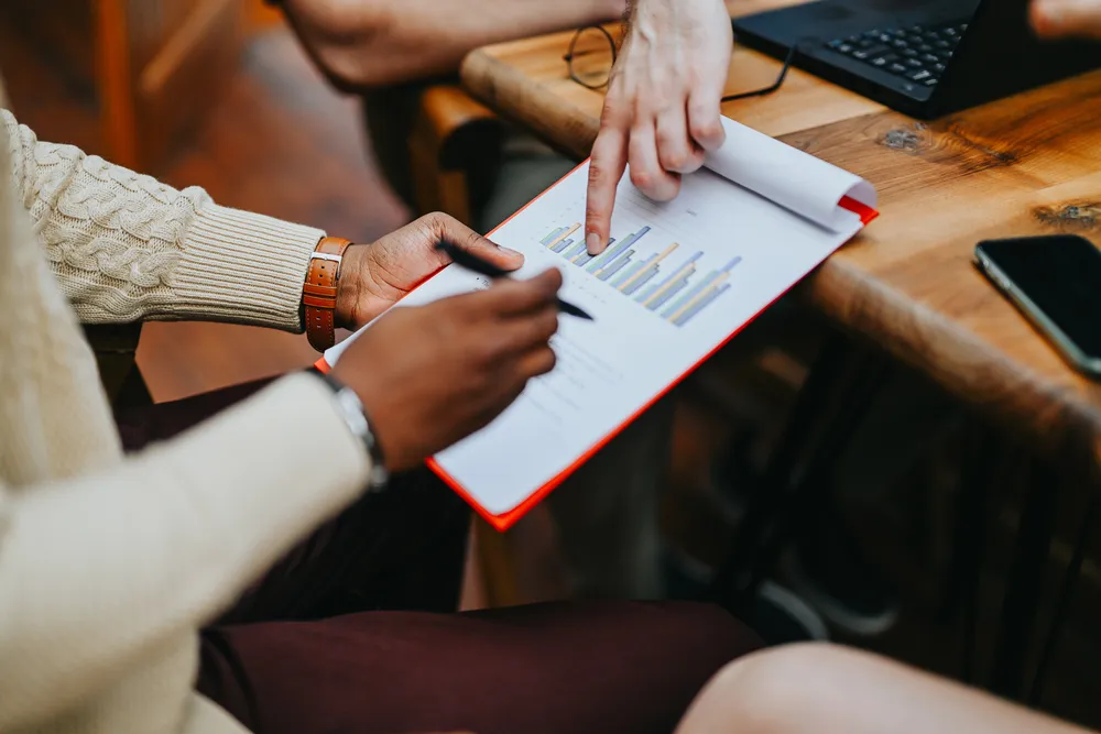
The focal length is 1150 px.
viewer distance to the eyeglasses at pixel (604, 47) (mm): 840
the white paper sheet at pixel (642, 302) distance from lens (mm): 637
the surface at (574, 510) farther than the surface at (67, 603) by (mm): 543
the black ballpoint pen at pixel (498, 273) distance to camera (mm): 587
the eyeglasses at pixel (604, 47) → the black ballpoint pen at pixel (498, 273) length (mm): 320
